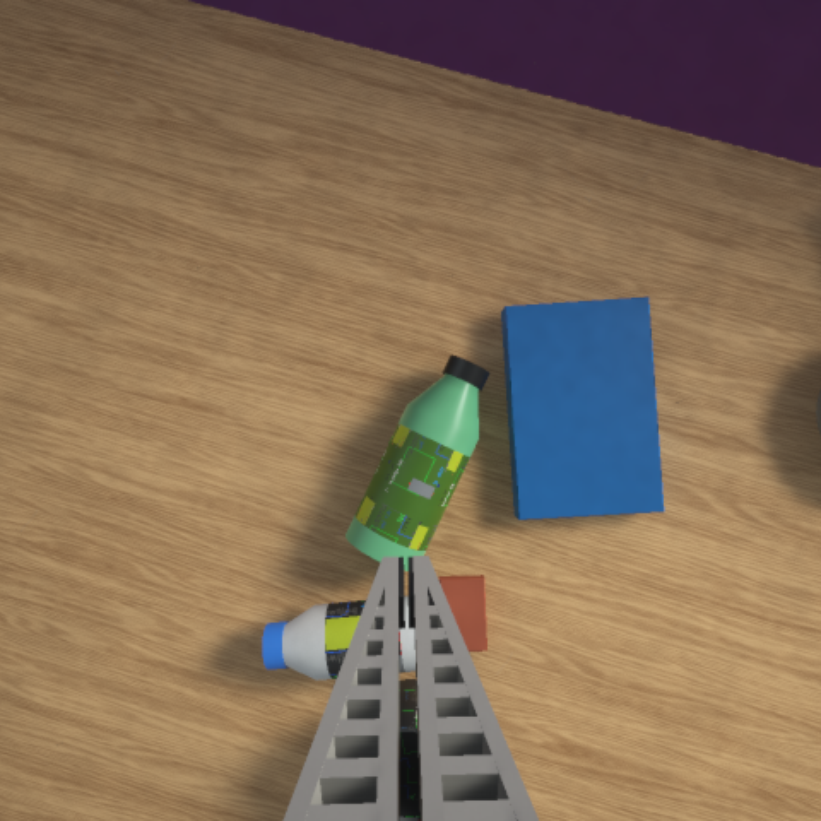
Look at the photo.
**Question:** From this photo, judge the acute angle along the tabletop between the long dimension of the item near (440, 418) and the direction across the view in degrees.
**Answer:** 65

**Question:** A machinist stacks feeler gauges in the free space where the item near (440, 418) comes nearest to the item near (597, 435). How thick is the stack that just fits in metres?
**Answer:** 0.015

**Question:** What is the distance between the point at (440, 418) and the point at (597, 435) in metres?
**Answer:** 0.114

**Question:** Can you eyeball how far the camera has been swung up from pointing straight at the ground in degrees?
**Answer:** 2

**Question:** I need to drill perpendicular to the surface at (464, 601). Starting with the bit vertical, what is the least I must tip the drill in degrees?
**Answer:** 0

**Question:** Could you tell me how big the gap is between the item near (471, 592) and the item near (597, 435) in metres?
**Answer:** 0.049

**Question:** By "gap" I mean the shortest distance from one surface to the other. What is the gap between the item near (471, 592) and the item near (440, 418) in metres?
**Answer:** 0.023

